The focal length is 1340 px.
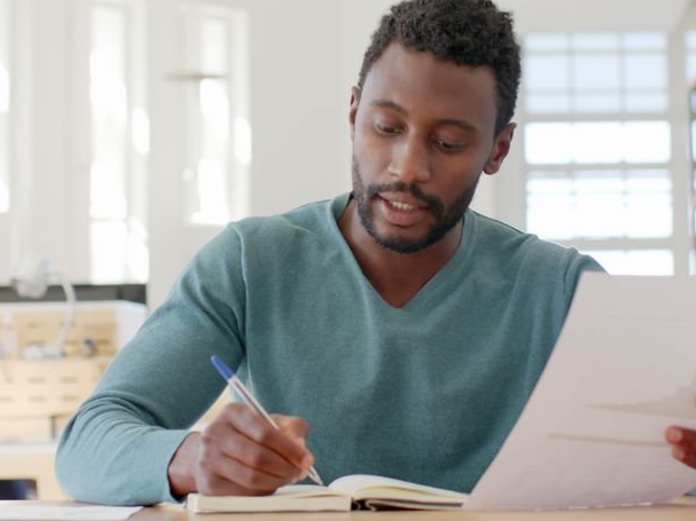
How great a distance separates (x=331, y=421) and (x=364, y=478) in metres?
0.26

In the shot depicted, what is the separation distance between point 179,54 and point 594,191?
2909 millimetres

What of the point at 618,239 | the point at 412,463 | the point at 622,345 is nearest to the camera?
the point at 622,345

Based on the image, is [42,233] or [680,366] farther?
[42,233]

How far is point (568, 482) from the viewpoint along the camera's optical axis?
40.8 inches

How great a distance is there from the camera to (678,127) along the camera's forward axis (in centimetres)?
890

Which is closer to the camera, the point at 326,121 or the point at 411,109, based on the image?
the point at 411,109

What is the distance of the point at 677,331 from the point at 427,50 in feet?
1.57

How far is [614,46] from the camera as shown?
8.98 metres

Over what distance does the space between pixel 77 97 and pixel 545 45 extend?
10.8ft

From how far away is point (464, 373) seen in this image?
1346 millimetres

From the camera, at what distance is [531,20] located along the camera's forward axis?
741 cm

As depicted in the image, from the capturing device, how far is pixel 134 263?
25.0ft

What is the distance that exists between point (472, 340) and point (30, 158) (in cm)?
629

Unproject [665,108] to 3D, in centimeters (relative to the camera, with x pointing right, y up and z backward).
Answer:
(212, 102, -890)

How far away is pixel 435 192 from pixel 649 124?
7843 mm

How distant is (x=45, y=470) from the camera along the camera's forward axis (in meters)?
2.85

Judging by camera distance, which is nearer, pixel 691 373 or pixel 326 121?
pixel 691 373

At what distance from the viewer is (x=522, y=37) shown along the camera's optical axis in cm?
854

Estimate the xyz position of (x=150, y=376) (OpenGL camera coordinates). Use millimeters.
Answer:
(-188, -111, -1282)

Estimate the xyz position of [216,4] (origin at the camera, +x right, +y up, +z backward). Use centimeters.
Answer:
(-79, 155, -806)

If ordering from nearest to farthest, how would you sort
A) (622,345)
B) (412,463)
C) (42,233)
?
(622,345), (412,463), (42,233)

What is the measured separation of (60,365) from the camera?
3353 mm
